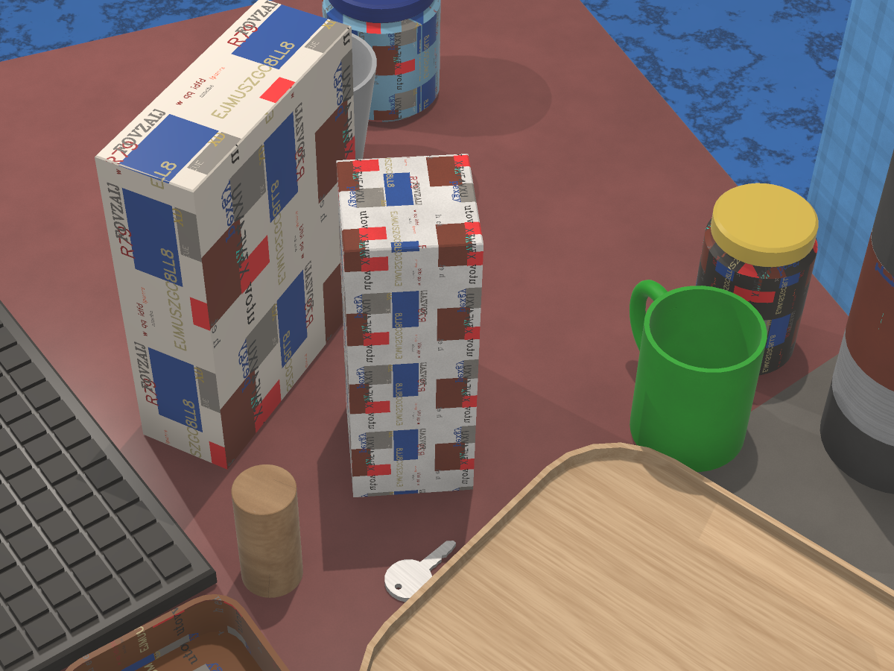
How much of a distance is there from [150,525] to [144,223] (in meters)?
0.18

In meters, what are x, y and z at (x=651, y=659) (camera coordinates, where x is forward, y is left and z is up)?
(0.870, -0.109, -0.172)

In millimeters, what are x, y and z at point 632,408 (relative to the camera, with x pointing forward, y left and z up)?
(976, -111, -43)

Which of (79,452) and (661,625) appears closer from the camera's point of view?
(661,625)

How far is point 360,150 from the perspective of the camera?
1.12 metres

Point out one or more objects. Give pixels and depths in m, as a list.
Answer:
- key [414,572]: 0.907 m

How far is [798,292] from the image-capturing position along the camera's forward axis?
97.3 centimetres

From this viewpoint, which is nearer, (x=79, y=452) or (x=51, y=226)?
(x=79, y=452)

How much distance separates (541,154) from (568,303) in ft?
0.50

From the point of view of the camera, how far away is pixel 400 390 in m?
0.89

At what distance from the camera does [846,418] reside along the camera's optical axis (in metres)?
0.94

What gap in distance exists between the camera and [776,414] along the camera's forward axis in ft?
3.27

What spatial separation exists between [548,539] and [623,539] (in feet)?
0.14

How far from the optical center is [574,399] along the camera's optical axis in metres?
1.00

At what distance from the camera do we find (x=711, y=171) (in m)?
1.16

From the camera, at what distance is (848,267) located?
5.673 feet

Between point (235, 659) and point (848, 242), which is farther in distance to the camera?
point (848, 242)

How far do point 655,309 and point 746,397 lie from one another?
0.237 ft
